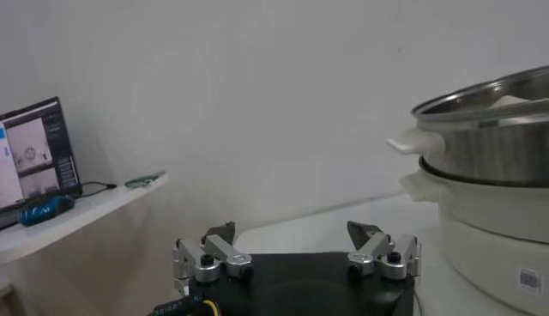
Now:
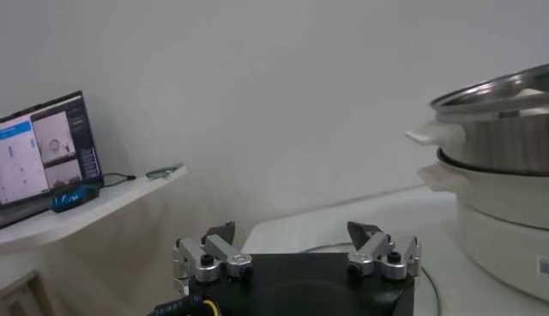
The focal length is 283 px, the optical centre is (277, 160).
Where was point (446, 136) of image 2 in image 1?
[426, 145]
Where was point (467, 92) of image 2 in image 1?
[447, 99]
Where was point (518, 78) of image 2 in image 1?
[497, 85]
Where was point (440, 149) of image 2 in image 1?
[422, 158]
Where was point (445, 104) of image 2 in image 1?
[426, 112]
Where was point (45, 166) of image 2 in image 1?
[20, 175]
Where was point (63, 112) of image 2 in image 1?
[39, 119]
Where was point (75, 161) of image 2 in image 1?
[52, 169]
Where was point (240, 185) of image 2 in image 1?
[225, 192]
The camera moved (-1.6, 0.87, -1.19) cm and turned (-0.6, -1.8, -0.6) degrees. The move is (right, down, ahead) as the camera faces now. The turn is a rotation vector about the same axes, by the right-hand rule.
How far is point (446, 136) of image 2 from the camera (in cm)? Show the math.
Match in image 1: (426, 145)
Lens distortion: small
Without the rotation = (426, 145) rotated by (0.6, 1.8, 0.6) degrees = (438, 143)
Parallax in x = 438 - 446 = -8 px, too small to triangulate
Depth ≈ 31.3 cm
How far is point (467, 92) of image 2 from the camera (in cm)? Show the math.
Match in image 1: (447, 99)
Lens distortion: small
Without the rotation = (447, 99) rotated by (0.6, 1.8, 0.6) degrees = (460, 97)
Parallax in x = 460 - 467 = -7 px, too small to triangulate
Depth ≈ 43.2 cm
